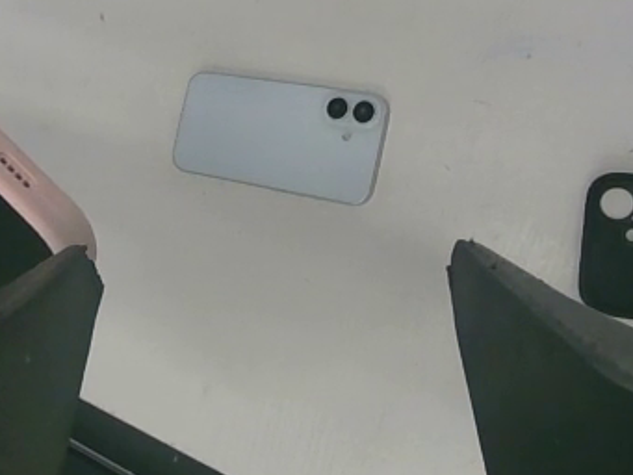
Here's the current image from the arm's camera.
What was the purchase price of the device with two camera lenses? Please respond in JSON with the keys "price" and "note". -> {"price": null, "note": "The purchase price cannot be determined from the photo."}
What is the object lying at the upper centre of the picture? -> A pale smartphone, face down.
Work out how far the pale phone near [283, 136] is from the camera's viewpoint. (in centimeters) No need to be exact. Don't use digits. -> Forty-seven centimetres
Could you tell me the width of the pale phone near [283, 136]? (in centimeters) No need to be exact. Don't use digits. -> Seven centimetres
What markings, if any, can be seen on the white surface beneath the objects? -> The white surface bears a few small dark specks and faint scuffs.
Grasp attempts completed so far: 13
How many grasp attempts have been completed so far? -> 13 grasp attempts.
